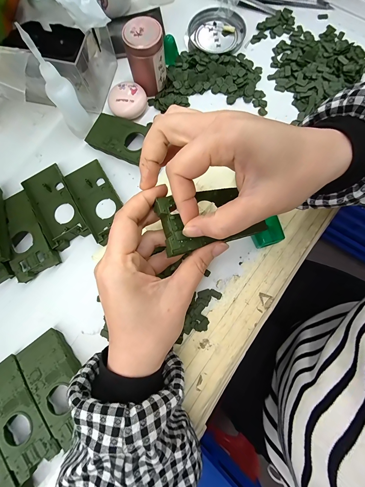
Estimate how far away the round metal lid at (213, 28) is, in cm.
32.4
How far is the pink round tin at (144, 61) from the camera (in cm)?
27.6
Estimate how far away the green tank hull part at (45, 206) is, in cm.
27.0
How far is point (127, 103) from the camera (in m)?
0.281
